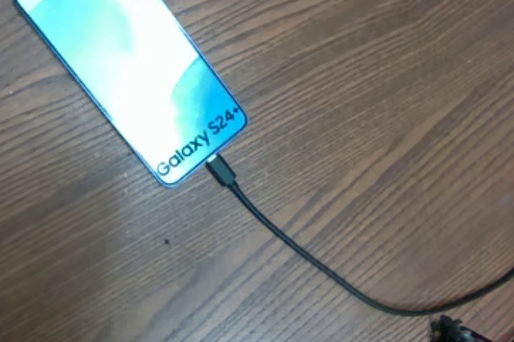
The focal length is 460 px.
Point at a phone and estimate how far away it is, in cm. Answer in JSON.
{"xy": [95, 10], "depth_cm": 29.3}
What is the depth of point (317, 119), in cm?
34.2
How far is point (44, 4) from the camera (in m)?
0.28
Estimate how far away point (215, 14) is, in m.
0.32
